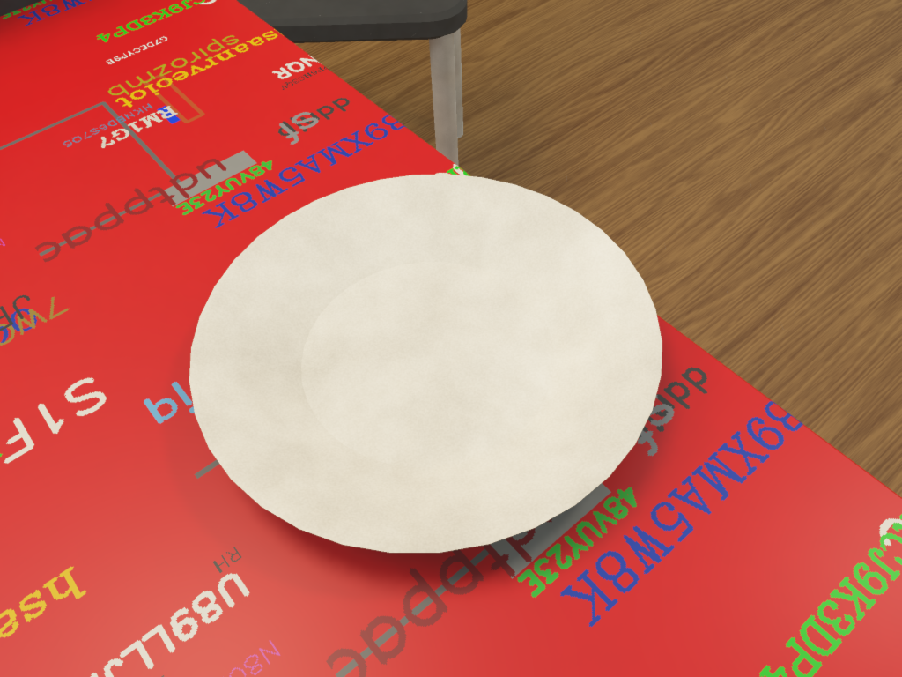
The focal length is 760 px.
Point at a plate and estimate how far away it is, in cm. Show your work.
Location: (425, 363)
Endpoints: (190, 363), (661, 363)
Apparent size = 661 - 190 = 471 px
True size ≈ 17.5 cm
Distance from the camera = focal length · true size / apparent size = 760 · 17.5 / 471 = 28.2 cm
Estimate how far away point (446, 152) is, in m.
0.970
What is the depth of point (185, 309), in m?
0.331
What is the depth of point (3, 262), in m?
0.353
